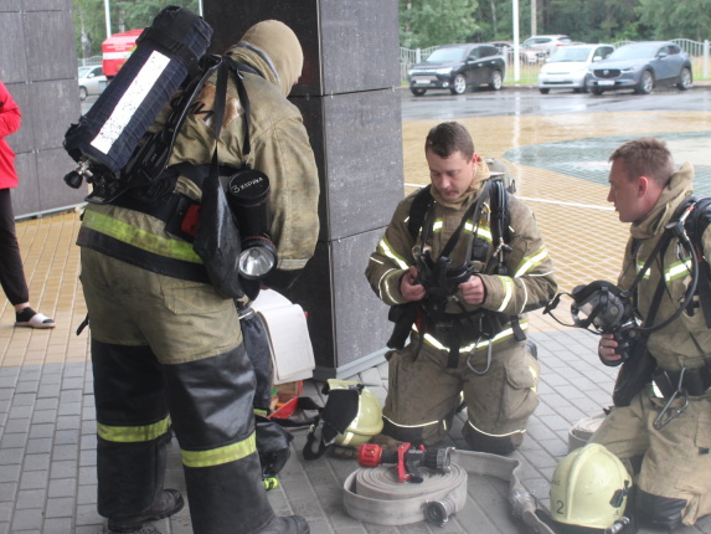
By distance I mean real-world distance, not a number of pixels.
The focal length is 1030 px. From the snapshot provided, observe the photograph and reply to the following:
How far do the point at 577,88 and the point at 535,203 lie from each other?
72.0 feet

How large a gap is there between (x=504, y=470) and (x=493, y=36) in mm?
70659

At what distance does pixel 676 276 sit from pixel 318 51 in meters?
2.51

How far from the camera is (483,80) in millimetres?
34503

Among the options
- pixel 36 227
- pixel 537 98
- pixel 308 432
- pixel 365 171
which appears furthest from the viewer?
pixel 537 98

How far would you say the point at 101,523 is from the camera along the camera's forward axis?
4.30 m

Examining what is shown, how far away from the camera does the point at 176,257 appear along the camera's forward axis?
141 inches

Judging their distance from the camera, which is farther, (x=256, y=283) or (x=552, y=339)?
(x=552, y=339)

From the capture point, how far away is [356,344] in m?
6.06

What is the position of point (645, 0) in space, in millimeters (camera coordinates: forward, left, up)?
(57923, -16394, 15029)

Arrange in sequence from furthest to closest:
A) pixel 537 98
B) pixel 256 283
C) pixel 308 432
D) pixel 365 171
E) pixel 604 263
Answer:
pixel 537 98
pixel 604 263
pixel 365 171
pixel 308 432
pixel 256 283

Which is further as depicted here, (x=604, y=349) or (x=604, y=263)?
(x=604, y=263)

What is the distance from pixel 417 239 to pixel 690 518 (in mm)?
1722

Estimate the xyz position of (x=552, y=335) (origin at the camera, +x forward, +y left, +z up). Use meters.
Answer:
(6.82, -1.31, -0.46)

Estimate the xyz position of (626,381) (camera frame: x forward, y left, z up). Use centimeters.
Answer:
(433, -115, -49)

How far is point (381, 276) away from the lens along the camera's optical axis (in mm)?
4795

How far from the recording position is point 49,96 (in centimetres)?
1147

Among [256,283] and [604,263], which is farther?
[604,263]

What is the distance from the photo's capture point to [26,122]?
36.7 feet

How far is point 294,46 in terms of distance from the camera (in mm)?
4079

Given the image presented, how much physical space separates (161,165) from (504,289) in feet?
5.56

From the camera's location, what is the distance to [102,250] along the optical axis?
364 centimetres

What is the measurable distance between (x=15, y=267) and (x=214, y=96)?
3.99 metres
